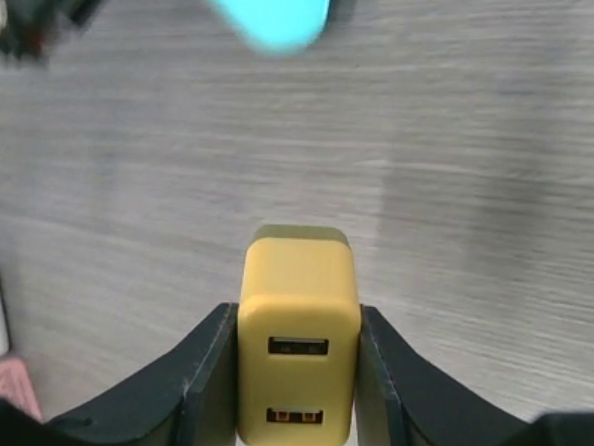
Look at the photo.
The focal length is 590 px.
(1) Is the spot at pixel (x=180, y=298) less than 65 centimeters away from where the picture was taken? Return JSON.
Solution: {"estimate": true}
(2) Is the spot at pixel (x=430, y=68) less than 40 centimeters away from where the picture was taken? Return JSON.
Solution: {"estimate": true}
(3) Is the spot at pixel (x=106, y=166) less than 56 centimeters away from where the picture was taken? Return JSON.
Solution: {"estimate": true}
(4) Is the spot at pixel (x=217, y=424) less than 20 centimeters away from where the picture was taken? Return JSON.
Solution: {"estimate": true}
